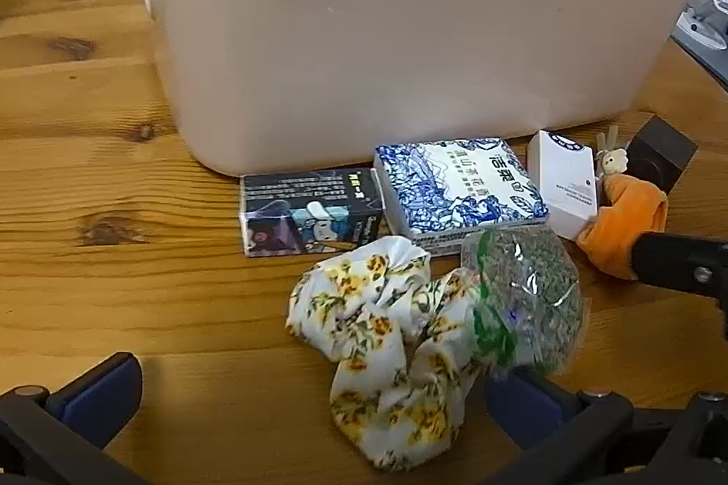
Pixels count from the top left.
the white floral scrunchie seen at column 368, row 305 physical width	4.6 centimeters
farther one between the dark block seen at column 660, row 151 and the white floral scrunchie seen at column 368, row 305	The dark block
